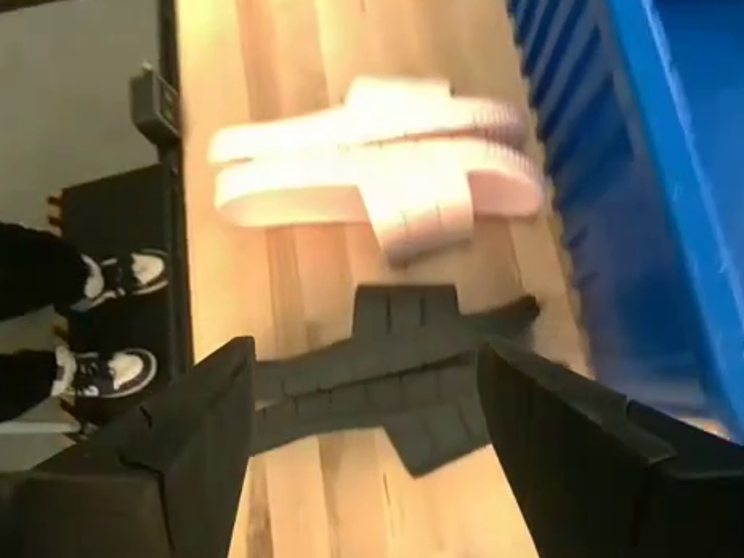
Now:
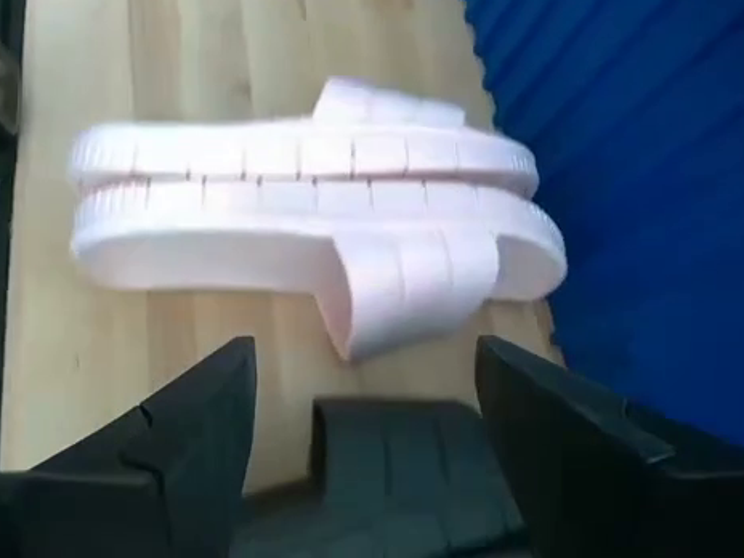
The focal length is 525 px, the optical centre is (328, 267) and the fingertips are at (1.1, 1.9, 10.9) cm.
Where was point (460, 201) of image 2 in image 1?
[441, 150]
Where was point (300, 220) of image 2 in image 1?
[337, 176]
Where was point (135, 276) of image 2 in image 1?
[254, 219]
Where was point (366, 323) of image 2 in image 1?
[387, 240]
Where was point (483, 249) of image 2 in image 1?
[457, 182]
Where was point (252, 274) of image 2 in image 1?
[324, 212]
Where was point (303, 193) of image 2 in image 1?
[340, 158]
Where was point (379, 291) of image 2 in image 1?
[389, 218]
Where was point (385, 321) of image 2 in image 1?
[400, 238]
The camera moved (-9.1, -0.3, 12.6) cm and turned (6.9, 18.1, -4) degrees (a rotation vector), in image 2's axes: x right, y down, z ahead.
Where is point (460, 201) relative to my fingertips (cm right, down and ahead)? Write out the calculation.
Same point in image 1: (441, 150)
Lens distortion: small
Without the rotation = (441, 150) rotated by (-6.9, -18.1, 4) degrees = (278, 219)
Disparity in x = 278 - 460 = -182 px
Pixels from centre = 278 - 328 = -50 px
Depth = (focal length * move right - pixels from centre * move ahead) / disparity = (525 * (-9.1) - (-50) * 12.6) / (-182) = (-4777.5 - (-630)) / (-182) = -4147.5 / (-182) = 22.8 cm
Right of the camera = (x - centre x) * depth / focal length = (460 - 328) * 22.8 / 525 = 5.7 cm
Down from the camera = (y - centre y) * depth / focal length = (201 - 267) * 22.8 / 525 = -2.9 cm
Offset = (right, down, depth) - fingertips = (5.7, -2.9, 22.8) - (1.1, 1.9, 10.9) = (4.6, -4.8, 11.9) cm
Is that point where the fingertips would close? no
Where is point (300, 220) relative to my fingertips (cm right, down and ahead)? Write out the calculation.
Same point in image 1: (337, 176)
Lens distortion: small
Without the rotation = (337, 176) rotated by (-6.9, -18.1, 4) degrees = (172, 233)
Disparity in x = 172 - 300 = -128 px
Pixels from centre = 172 - 328 = -156 px
Depth = (focal length * move right - pixels from centre * move ahead) / disparity = (525 * (-9.1) - (-156) * 12.6) / (-128) = (-4777.5 - (-1965.6)) / (-128) = -2811.9 / (-128) = 22.0 cm
Right of the camera = (x - centre x) * depth / focal length = (300 - 328) * 22.0 / 525 = -1.2 cm
Down from the camera = (y - centre y) * depth / focal length = (220 - 267) * 22.0 / 525 = -2.0 cm
Offset = (right, down, depth) - fingertips = (-1.2, -2.0, 22.0) - (1.1, 1.9, 10.9) = (-2.3, -3.9, 11.1) cm
Is that point where the fingertips would close? no
